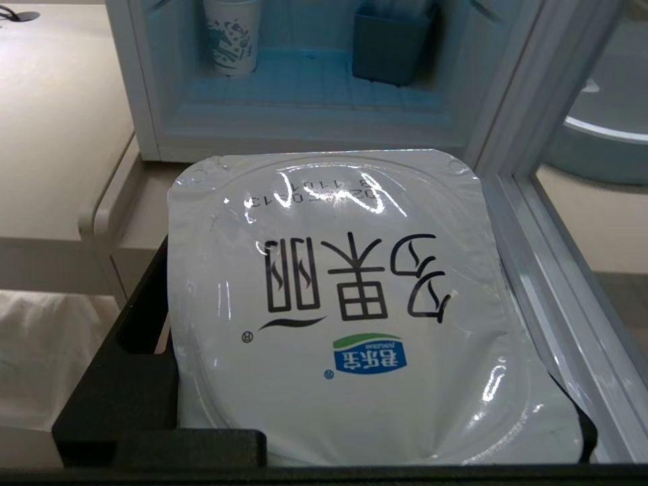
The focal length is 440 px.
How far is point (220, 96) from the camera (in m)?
0.518
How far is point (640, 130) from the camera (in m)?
0.561
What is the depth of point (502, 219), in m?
0.370
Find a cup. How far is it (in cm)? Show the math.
Location: (229, 41)
Edges: (208, 37), (257, 37)
Apparent size = 257 - 208 = 49 px
Real size ≈ 5.9 cm
Distance from the camera = focal length × real size / apparent size = 440 × 5.9 / 49 = 53.0 cm
